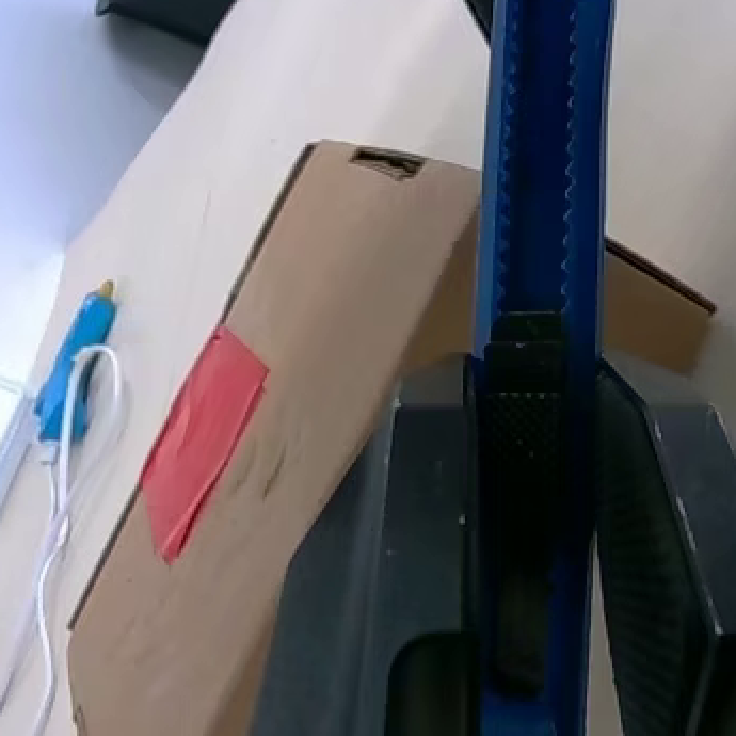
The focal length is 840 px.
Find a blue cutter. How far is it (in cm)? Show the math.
Pixel: (542, 222)
Edges: (477, 313), (598, 320)
Apparent span = √((598 − 477)² + (320 − 313)²) = 121 px
Physical span ≈ 1.4 cm
Distance = focal length × physical span ÷ apparent span = 840 × 1.4 ÷ 121 = 9.7 cm
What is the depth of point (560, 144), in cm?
9.8
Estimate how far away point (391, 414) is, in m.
0.081
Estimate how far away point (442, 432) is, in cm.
7.5
